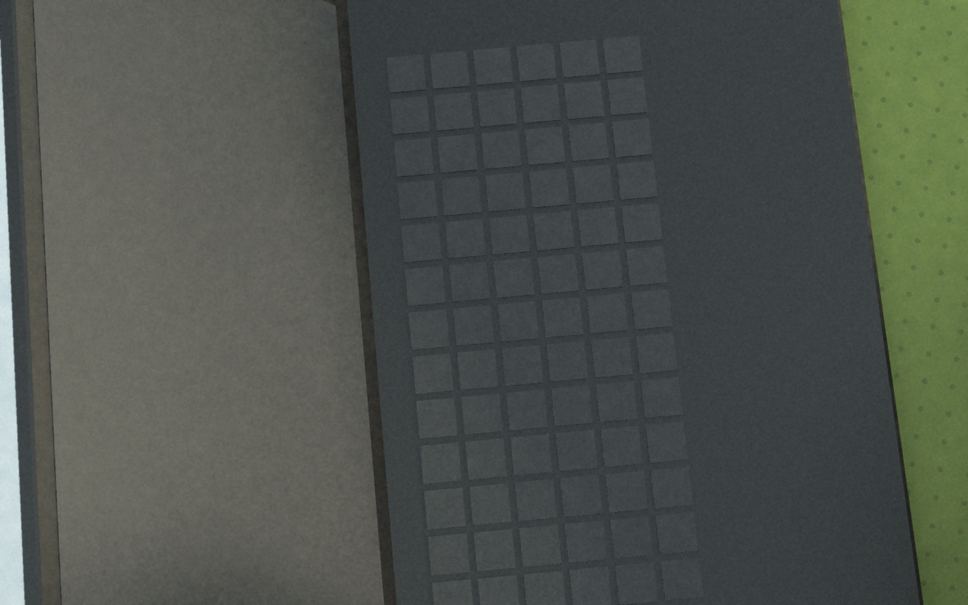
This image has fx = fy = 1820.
**Check: the laptop at pixel (447, 305) nearer than 1 m to camera?**
Yes.

**Let me know the depth of pixel (827, 92). [m] Just the number.**
0.792

**Can you tell me which is farther away, pixel (577, 197) or pixel (60, 10)?**
pixel (577, 197)

**Depth to pixel (708, 600), please. [m] Just the number.**
0.749

**How far off is the laptop at pixel (447, 305) from pixel (516, 107)? [m] Just the number.**
0.093

**What is the depth value of pixel (516, 107)? [m] Just the number.**
0.790

**At what distance from the camera does pixel (882, 323) appear? [m] Just the number.**
0.773

**depth from camera for pixel (178, 243)
[m] Just the number.**
0.670

